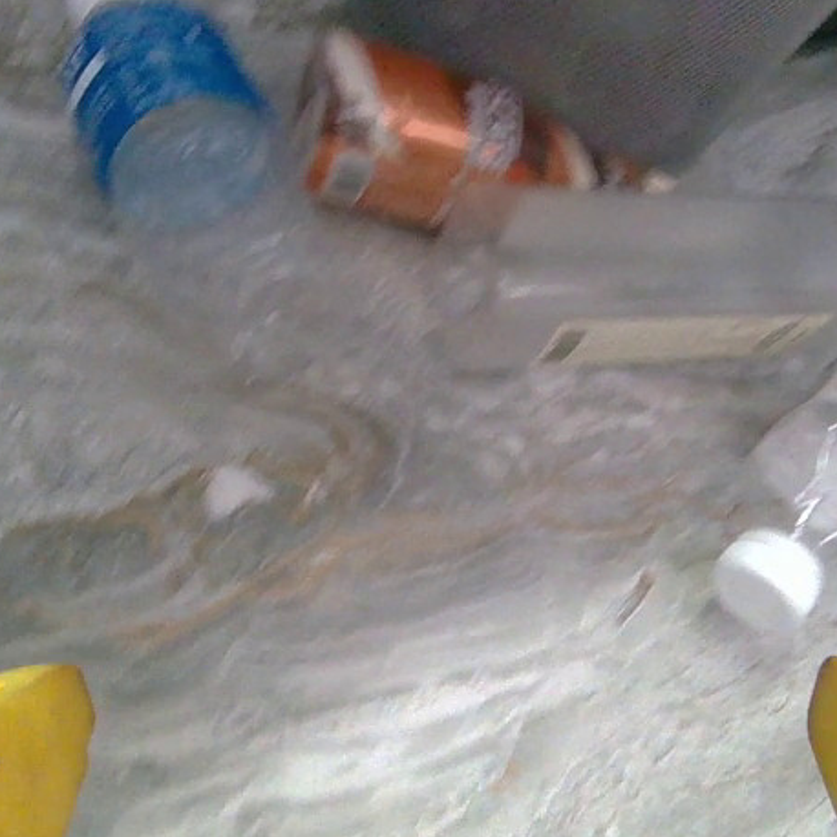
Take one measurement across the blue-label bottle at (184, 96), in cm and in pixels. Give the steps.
Real size ≈ 5.9 cm
Endpoints: (84, 147), (243, 68)
Apparent size = √((243 − 84)² + (147 − 68)²) = 178 px
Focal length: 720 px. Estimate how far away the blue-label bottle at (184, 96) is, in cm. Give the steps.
Distance from the camera = focal length × real size / apparent size = 720 × 5.9 / 178 = 23.9 cm
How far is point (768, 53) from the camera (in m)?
0.296
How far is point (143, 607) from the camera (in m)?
0.218
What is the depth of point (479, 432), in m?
0.274
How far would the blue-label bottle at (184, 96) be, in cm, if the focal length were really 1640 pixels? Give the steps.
Distance from the camera = focal length × real size / apparent size = 1640 × 5.9 / 178 = 54.4 cm
